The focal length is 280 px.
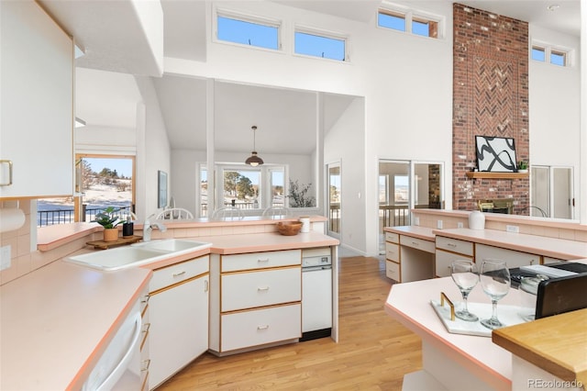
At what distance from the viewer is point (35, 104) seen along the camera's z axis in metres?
1.02

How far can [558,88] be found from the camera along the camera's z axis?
22.5ft

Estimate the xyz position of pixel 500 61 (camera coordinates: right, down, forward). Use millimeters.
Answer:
(4577, -2973, 6160)

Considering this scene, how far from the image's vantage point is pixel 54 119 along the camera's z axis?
1.15 m

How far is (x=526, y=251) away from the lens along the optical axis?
2.14 meters

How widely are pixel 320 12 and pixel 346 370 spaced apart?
5502 mm

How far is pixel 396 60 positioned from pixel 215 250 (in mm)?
5319

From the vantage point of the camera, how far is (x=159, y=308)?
172 centimetres

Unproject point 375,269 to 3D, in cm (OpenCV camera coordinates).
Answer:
(131, 118, 446)

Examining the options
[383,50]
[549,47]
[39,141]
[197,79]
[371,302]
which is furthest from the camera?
[549,47]

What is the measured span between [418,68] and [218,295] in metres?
5.76

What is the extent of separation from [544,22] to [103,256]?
9.55 meters

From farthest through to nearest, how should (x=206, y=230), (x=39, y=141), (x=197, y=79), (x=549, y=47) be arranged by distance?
(x=549, y=47), (x=197, y=79), (x=206, y=230), (x=39, y=141)

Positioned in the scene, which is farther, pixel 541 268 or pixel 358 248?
pixel 358 248

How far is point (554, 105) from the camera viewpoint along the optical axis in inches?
269

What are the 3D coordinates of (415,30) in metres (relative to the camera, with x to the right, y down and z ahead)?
(2.48, -3.36, 5.69)

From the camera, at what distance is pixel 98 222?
7.09 feet

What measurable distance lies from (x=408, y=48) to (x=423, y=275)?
4474 millimetres

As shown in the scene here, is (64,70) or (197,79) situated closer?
(64,70)

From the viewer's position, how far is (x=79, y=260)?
5.63 ft

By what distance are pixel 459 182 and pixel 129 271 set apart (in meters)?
6.20

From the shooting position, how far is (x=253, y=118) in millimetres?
6332

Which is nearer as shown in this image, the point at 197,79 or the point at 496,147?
the point at 197,79
